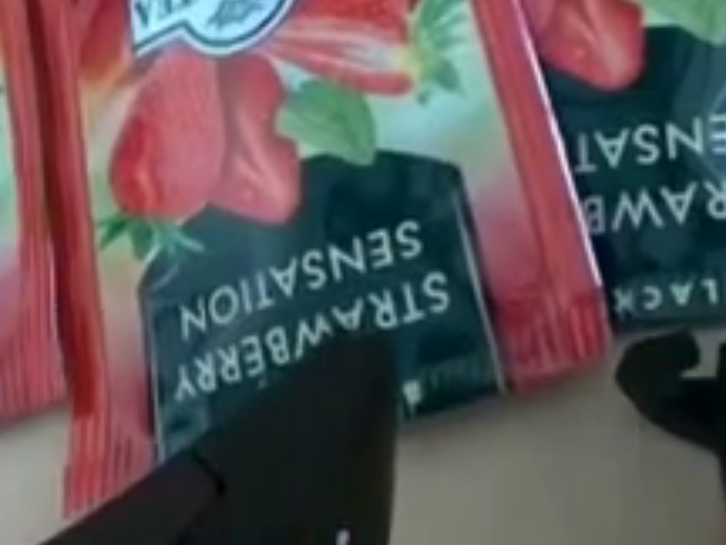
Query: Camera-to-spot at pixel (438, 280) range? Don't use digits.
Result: One hundred sixteen millimetres.
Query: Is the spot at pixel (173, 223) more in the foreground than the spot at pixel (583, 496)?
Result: Nope.
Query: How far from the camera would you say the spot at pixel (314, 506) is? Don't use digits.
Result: Seventy millimetres.
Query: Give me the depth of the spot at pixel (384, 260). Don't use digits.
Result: One hundred eighteen millimetres.
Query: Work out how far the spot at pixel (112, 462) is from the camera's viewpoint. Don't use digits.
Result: One hundred thirty-one millimetres.
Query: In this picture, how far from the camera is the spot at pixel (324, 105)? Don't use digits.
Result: One hundred twenty-four millimetres.
